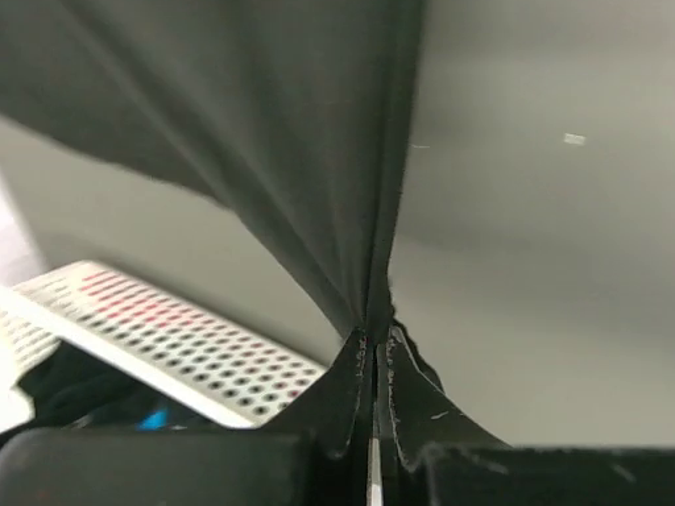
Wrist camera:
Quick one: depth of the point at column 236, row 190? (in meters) It's roughly 0.292 m from the lens.
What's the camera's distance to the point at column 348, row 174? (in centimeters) 25.0 cm or so.
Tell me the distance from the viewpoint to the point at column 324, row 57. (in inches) Maybe 9.2 in.
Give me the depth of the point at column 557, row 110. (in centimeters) 20.7 cm.
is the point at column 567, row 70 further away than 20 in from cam no
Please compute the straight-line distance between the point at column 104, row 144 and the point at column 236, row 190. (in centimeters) Roughly 13.3 cm in a straight line.
